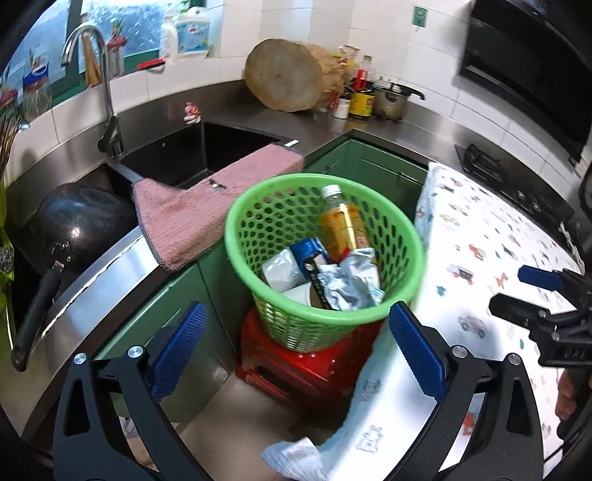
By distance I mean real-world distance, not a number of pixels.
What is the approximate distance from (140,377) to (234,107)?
970 mm

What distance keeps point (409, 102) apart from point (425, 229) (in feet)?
3.181

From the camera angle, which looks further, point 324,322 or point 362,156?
point 362,156

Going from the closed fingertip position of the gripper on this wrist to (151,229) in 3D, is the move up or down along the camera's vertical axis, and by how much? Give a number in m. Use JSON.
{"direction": "up", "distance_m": 0.049}

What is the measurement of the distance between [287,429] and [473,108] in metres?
1.673

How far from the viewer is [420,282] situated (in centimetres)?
26.4

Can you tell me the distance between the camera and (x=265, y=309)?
0.300m

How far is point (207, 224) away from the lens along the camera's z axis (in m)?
0.309

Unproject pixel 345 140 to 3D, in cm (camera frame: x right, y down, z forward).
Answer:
(16.5, -34.5, 73.9)

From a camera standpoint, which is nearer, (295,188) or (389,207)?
(389,207)

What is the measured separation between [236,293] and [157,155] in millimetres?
470

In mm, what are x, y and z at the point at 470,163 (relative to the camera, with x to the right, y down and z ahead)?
(726, -319, 718)

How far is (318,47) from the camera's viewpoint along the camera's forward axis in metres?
0.581

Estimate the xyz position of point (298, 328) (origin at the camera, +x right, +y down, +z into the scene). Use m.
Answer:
(0.000, 0.115, 0.277)

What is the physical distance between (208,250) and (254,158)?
0.736 ft

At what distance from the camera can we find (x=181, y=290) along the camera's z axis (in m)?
0.316

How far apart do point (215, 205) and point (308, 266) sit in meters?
0.171

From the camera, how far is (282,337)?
0.350 m

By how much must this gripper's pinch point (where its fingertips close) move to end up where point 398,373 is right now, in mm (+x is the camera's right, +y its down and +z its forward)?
(97, 95, 47)

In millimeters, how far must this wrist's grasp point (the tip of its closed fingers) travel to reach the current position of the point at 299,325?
149

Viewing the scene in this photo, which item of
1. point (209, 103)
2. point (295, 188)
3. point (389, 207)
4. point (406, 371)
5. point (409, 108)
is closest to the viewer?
point (406, 371)

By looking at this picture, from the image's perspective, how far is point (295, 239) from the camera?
0.451 meters

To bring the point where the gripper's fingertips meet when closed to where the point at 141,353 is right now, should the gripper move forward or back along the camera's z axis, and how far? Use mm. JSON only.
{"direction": "back", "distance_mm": 69}

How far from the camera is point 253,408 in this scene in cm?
67.5

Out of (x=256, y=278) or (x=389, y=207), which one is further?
(x=389, y=207)

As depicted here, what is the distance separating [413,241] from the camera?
29.2 cm

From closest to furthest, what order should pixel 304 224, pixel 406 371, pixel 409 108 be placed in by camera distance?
pixel 406 371 → pixel 304 224 → pixel 409 108
